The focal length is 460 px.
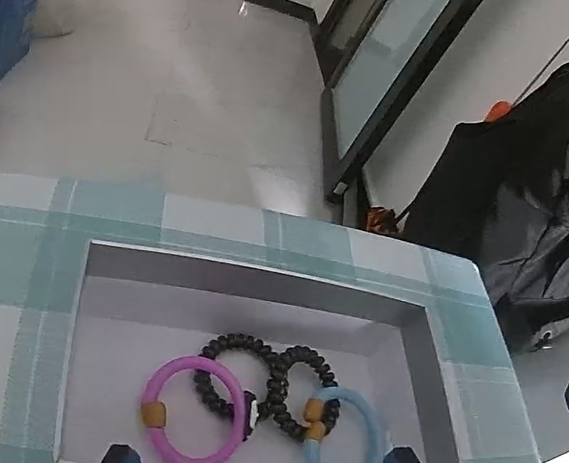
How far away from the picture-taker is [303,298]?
232 mm

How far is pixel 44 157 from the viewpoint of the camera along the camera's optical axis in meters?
0.873

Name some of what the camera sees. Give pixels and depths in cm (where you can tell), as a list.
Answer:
- grey open box [430,387]: 22.3 cm
- light blue ring [346,432]
- purple ring bracelet [189,413]

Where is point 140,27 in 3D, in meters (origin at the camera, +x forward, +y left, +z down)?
(1.460, 0.482, -0.751)

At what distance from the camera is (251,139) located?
120.1 centimetres

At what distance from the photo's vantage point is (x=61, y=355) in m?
0.204

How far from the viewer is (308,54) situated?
71.77 inches

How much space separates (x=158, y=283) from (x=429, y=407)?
15.2cm

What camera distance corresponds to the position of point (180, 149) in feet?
3.481

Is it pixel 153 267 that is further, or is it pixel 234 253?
pixel 234 253

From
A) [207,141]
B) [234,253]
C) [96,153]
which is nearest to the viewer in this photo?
[234,253]

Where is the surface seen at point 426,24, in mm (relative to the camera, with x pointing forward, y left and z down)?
(949, -323, -494)

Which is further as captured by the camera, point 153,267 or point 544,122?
point 544,122

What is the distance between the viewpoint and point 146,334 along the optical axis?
0.229m

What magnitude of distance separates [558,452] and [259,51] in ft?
5.212

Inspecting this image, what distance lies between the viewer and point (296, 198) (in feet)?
3.591

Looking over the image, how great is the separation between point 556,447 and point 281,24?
1.989 m

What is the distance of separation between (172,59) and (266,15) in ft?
2.756
